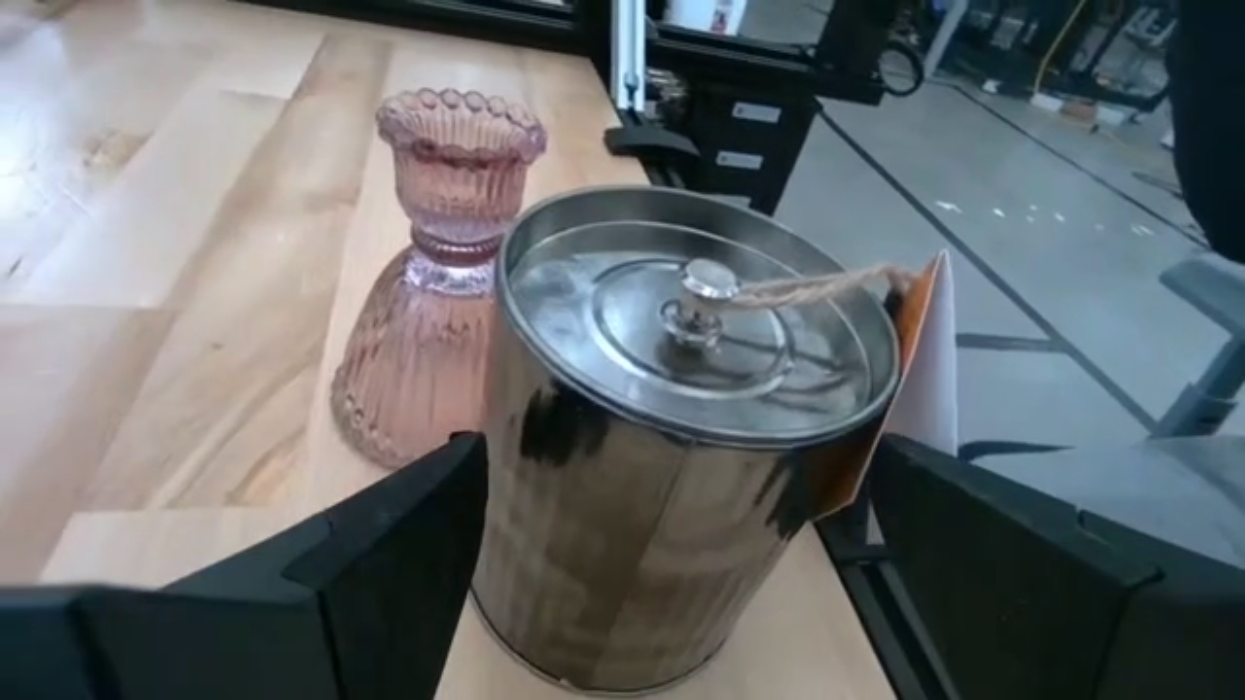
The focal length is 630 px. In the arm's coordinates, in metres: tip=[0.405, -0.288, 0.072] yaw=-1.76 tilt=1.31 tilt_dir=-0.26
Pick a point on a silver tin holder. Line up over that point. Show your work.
Silver tin holder: pixel (681, 428)
Where the gripper would land: (685, 466)
Offset right in the picture ≈ -0.006 m
Offset up in the picture ≈ -0.007 m, ignoring height (the point only appears above the landing spot because of the viewpoint)
Picture right, in the arm's axes = (cos(yaw), sin(yaw)) = (cos(-1.76), sin(-1.76)) = (-0.188, -0.982)
Picture up, in the arm's axes = (-sin(yaw), cos(yaw)) = (0.982, -0.188)
Move = offset right · picture right + offset up · picture up = -0.006 · (-0.188, -0.982) + (-0.007) · (0.982, -0.188) = (-0.006, 0.007) m
Goal = tip + move = (0.405, -0.288) + (-0.006, 0.007) = (0.399, -0.281) m
Distance to move = √((-0.006)² + 0.007²) = 0.009 m
Lined up before the move (within 0.02 m)? 0.009 < 0.02, so yes
